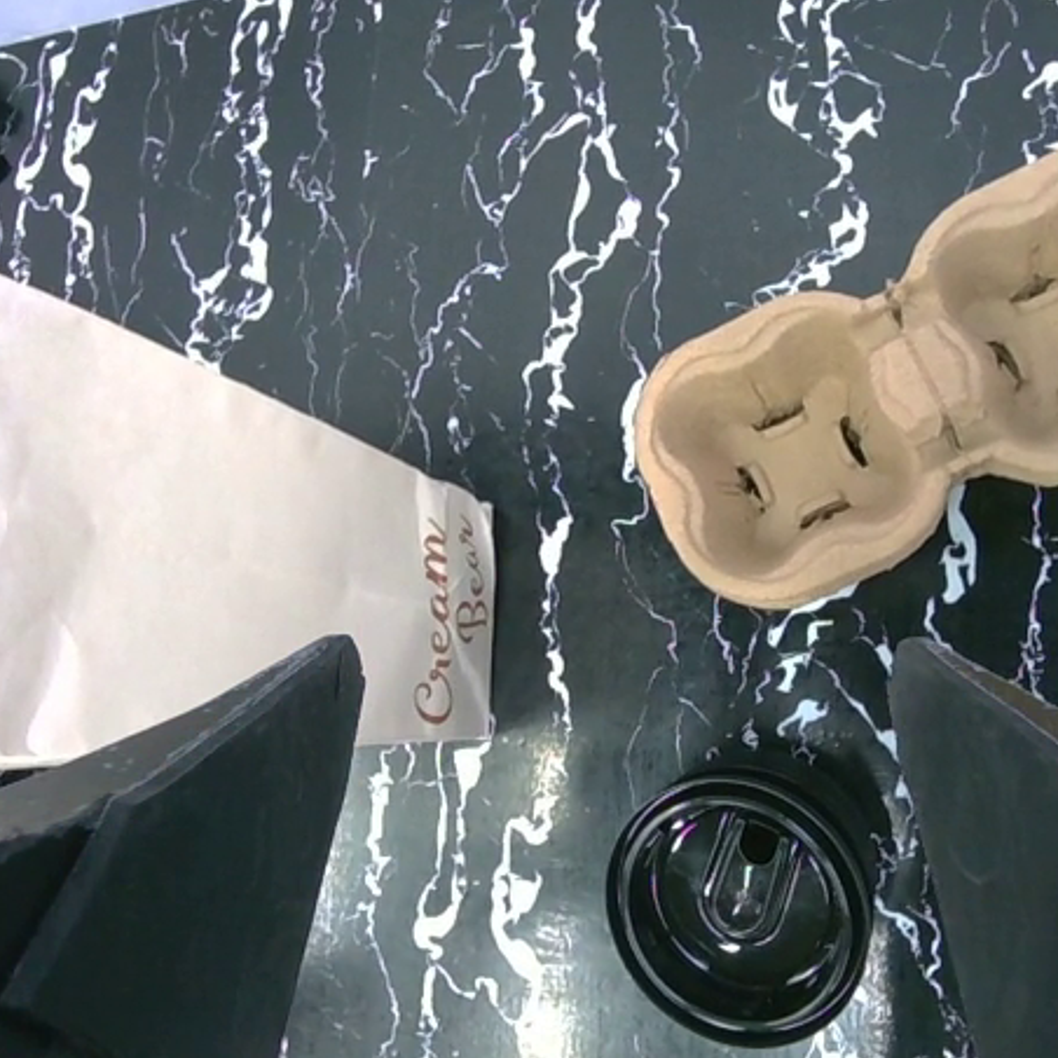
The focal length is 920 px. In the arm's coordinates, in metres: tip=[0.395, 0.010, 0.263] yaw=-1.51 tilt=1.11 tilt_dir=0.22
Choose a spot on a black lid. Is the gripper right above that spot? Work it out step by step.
Black lid: pixel (743, 916)
Spot straight below the gripper: (817, 703)
Gap right in the picture ≈ -0.022 m
Gap up in the picture ≈ -0.074 m
Picture right, in the arm's axes = (cos(yaw), sin(yaw)) = (cos(-1.51), sin(-1.51)) = (0.061, -0.998)
Picture up, in the arm's axes = (-sin(yaw), cos(yaw)) = (0.998, 0.061)
Move = gap right · picture right + gap up · picture up = -0.022 · (0.061, -0.998) + (-0.074) · (0.998, 0.061) = (-0.075, 0.017) m
Goal = tip + move = (0.395, 0.010) + (-0.075, 0.017) = (0.320, 0.027) m
Length of the move = √((-0.075)² + 0.017²) = 0.077 m
Lined up (within 0.02 m)? 0.077 ≥ 0.02, so no
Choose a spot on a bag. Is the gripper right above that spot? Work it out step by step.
Bag: pixel (113, 530)
Spot straight below the gripper: (817, 703)
Gap right in the picture ≈ -0.151 m
Gap up in the picture ≈ 0.040 m
Picture right, in the arm's axes = (cos(yaw), sin(yaw)) = (cos(-1.51), sin(-1.51)) = (0.061, -0.998)
Picture up, in the arm's axes = (-sin(yaw), cos(yaw)) = (0.998, 0.061)
Move = gap right · picture right + gap up · picture up = -0.151 · (0.061, -0.998) + 0.040 · (0.998, 0.061) = (0.031, 0.153) m
Goal = tip + move = (0.395, 0.010) + (0.031, 0.153) = (0.426, 0.163) m
Length of the move = √(0.031² + 0.153²) = 0.156 m
Lined up (within 0.02 m)? 0.156 ≥ 0.02, so no
